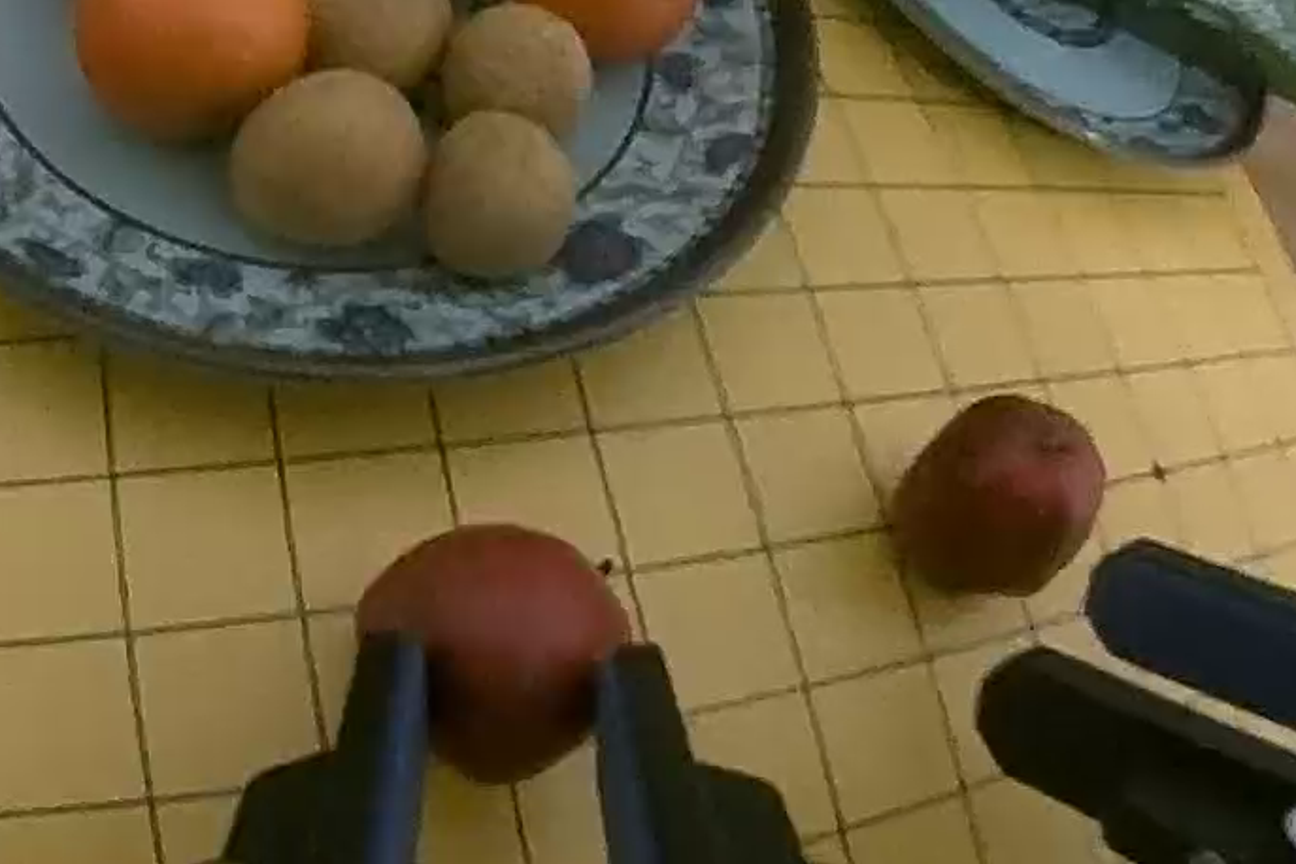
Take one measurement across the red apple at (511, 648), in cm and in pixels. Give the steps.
Actual size ≈ 2.8 cm
Edges: (441, 535), (573, 748)
Size in the image = √((573 − 441)² + (748 − 535)²) = 251 px
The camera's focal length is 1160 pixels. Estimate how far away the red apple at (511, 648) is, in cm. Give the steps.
Depth = focal length × actual size ÷ size in the image = 1160 × 2.8 ÷ 251 = 12.9 cm
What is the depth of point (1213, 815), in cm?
10.3
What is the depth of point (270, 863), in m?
0.09
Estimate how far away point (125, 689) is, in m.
0.14
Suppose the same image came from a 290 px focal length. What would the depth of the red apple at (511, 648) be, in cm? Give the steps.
Depth = focal length × actual size ÷ size in the image = 290 × 2.8 ÷ 251 = 3.2 cm
